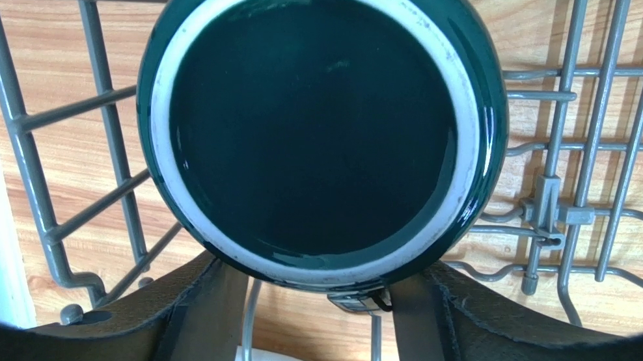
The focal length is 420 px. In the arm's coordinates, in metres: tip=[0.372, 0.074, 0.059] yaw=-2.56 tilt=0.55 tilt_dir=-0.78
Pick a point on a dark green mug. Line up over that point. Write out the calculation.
Dark green mug: pixel (319, 123)
Going straight down, the gripper lands at: (332, 193)
Offset right in the picture: about 0.007 m (measured parallel to the ground, though from here the point appears left of the landing spot)
Offset up in the picture: about 0.051 m
Picture right, in the arm's axes = (cos(yaw), sin(yaw)) = (cos(-2.56), sin(-2.56)) = (-0.836, -0.549)
Picture up, in the arm's axes = (-sin(yaw), cos(yaw)) = (0.549, -0.836)
Move = offset right * picture right + offset up * picture up = 0.007 * (-0.836, -0.549) + 0.051 * (0.549, -0.836) = (0.022, -0.046) m
New position = tip + move = (0.372, 0.074) + (0.022, -0.046) = (0.394, 0.028) m
Distance to move = sqrt(0.022^2 + (-0.046)^2) = 0.051 m
Lined up before moving (within 0.02 m)? 0.051 >= 0.02, so no
